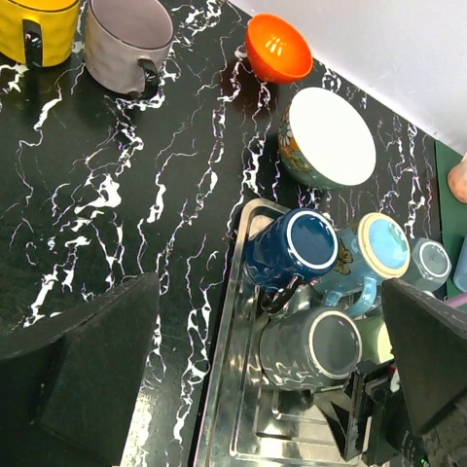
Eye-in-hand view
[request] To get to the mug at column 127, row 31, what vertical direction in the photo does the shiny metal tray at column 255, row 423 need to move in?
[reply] up
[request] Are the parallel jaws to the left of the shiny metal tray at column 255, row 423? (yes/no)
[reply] no
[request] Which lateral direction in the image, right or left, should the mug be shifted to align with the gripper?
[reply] right
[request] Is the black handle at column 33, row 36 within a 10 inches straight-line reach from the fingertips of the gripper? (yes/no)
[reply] no
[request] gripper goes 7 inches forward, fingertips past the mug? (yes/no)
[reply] no
